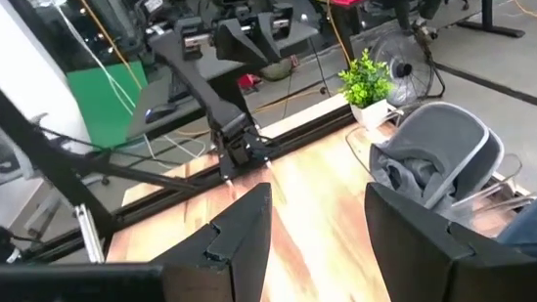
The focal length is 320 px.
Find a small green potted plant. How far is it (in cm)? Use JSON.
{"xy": [367, 87], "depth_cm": 70.6}
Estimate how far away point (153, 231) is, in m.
0.72
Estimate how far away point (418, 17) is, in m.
3.22
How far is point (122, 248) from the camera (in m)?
0.70
